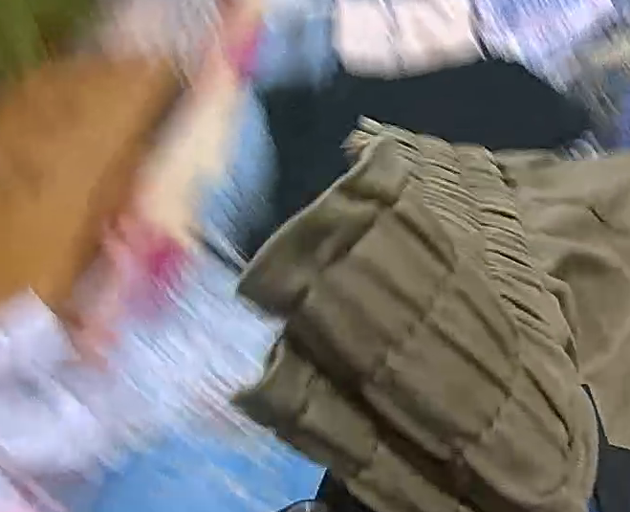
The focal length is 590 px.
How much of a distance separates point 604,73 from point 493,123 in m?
0.102

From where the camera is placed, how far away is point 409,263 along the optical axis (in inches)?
3.27

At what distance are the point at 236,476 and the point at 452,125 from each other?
32.4cm

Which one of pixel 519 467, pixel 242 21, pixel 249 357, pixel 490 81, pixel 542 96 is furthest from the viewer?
pixel 242 21

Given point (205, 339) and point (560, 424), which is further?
point (205, 339)

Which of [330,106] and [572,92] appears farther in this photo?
[330,106]

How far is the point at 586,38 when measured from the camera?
18.97 inches

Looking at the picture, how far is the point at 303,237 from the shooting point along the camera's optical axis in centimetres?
8.2

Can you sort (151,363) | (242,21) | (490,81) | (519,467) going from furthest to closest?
(242,21)
(490,81)
(151,363)
(519,467)

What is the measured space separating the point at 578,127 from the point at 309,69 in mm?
293

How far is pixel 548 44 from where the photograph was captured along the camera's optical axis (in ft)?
1.766

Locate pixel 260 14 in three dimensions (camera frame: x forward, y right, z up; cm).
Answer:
(69.9, -8.2, 29.9)

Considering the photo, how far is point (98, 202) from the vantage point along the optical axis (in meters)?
0.562

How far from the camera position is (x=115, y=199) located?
0.594m

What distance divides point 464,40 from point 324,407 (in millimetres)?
603

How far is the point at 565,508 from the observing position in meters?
0.076

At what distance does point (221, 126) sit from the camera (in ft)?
1.837

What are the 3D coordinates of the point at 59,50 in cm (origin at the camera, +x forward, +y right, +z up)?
(139.1, -70.9, 52.0)

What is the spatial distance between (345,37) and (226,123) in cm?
16.6

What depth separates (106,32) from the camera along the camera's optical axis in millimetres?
996

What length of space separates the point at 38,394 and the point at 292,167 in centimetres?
28.0

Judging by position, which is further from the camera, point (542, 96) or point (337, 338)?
point (542, 96)

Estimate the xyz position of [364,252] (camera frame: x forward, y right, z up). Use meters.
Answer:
(0.082, 0.007, 0.001)
